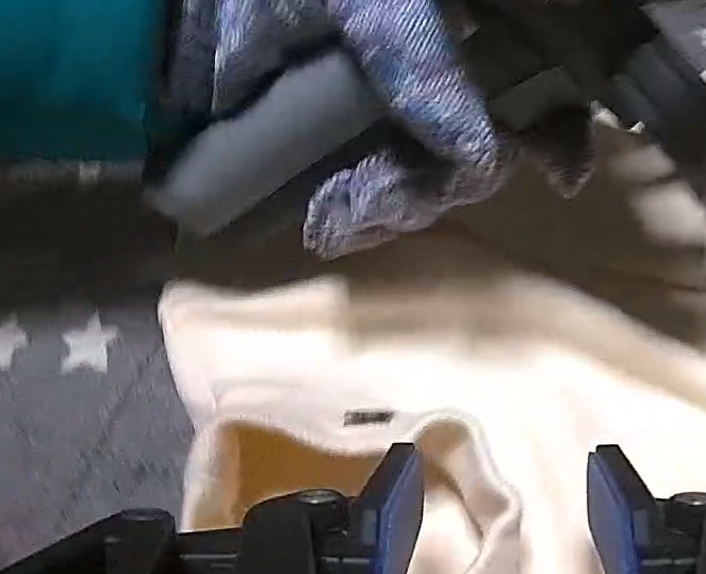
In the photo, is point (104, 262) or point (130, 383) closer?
point (130, 383)

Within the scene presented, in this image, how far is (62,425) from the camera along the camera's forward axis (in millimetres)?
246

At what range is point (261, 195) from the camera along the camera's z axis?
23.2cm

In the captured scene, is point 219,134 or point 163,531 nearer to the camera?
point 163,531

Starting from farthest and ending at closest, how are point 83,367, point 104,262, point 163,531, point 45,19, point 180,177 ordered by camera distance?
1. point 104,262
2. point 83,367
3. point 180,177
4. point 45,19
5. point 163,531

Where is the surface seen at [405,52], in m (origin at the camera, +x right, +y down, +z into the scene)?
(0.011, -0.056, 0.185)

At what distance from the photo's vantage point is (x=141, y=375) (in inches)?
10.15

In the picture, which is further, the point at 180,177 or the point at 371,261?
the point at 371,261

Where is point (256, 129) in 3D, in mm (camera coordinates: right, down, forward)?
(-28, -43, 217)

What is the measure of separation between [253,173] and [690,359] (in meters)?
0.147

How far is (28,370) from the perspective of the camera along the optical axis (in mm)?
262

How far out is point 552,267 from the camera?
272 mm

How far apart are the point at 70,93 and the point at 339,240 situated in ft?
0.291

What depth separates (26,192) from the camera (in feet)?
1.091

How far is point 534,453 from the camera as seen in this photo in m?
0.222

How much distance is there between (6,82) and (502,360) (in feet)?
0.568

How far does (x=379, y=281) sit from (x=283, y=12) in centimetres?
10.4

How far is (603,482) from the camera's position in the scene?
116 mm

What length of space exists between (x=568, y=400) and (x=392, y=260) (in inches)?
3.16

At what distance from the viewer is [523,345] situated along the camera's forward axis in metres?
0.251

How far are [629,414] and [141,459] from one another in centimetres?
15.0

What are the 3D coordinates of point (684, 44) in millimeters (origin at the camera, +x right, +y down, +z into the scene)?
(180, -136, 398)

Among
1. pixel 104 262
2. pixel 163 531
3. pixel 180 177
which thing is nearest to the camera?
pixel 163 531
